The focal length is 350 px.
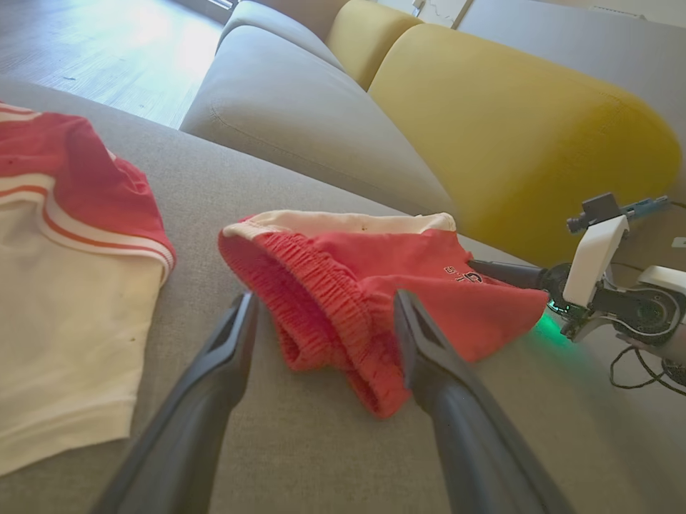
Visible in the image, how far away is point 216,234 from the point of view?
23.7 cm

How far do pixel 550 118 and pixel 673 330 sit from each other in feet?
1.898

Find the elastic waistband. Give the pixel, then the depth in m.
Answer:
(323,300), 0.157 m

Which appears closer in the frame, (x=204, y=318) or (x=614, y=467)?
(x=204, y=318)

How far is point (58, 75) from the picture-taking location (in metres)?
1.091

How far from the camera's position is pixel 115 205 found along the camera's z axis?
0.181 meters

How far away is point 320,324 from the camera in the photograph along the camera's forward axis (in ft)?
0.553

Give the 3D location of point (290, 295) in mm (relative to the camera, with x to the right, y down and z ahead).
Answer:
(-27, 20, 176)

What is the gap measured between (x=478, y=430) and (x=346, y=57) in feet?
7.259

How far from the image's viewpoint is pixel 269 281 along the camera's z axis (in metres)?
0.180

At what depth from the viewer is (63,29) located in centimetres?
139.8

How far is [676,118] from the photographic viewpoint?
778 mm

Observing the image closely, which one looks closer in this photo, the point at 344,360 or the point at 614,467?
the point at 344,360

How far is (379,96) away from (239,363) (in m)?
1.541

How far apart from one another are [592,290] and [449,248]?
0.117 meters

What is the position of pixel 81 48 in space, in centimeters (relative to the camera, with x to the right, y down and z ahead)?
(-104.7, -83.9, 133.3)

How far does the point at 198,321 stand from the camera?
178 mm
